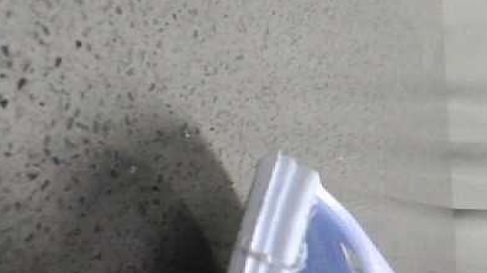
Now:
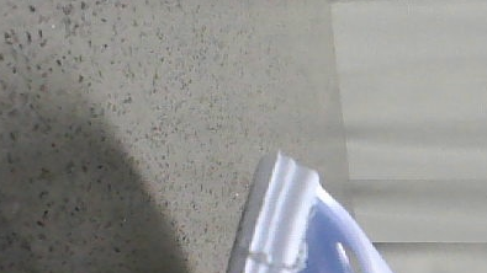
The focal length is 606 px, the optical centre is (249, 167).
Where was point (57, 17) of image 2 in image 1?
out of view
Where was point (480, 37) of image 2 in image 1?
out of view
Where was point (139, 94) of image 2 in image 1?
[247, 53]
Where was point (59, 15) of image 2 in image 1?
out of view
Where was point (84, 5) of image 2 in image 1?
out of view
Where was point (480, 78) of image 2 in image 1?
out of view
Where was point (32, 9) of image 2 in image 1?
out of view
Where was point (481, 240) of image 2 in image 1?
out of view
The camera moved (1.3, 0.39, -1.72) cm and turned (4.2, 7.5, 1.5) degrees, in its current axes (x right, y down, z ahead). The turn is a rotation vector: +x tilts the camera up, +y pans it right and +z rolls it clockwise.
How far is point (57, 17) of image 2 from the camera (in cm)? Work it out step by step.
Match in image 1: out of view, so can't triangulate
Depth by eye ≈ 19.5 cm
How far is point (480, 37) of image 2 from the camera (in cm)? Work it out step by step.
Match in image 1: out of view, so can't triangulate
Depth by eye ≈ 59.0 cm
